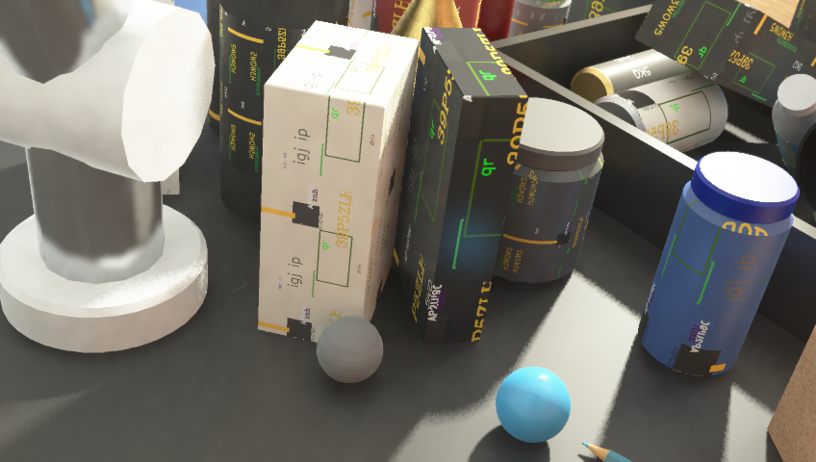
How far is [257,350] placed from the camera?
57.8 cm

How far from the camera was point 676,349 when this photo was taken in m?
0.59

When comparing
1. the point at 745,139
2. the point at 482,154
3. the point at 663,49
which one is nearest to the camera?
the point at 482,154

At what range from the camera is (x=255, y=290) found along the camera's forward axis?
62.6 cm

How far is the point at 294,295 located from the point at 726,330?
0.874 feet

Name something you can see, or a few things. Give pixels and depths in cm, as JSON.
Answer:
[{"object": "ball", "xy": [349, 349], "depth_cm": 53.9}]

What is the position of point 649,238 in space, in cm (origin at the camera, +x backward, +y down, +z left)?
(-72.7, 0.6, -18.8)

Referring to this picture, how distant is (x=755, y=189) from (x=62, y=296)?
408 mm

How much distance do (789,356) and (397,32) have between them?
13.54 inches

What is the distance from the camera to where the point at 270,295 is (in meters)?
0.58

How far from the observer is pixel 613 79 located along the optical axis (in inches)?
33.49

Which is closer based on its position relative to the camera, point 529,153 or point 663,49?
point 529,153

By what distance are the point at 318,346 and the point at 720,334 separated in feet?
0.81

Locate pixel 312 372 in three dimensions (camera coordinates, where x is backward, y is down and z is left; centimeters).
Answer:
(-56.7, 8.6, 5.8)

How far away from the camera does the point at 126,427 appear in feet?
1.69

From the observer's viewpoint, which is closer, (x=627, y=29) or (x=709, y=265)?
(x=709, y=265)

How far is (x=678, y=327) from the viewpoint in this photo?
1.912 feet

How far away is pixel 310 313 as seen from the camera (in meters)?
0.58
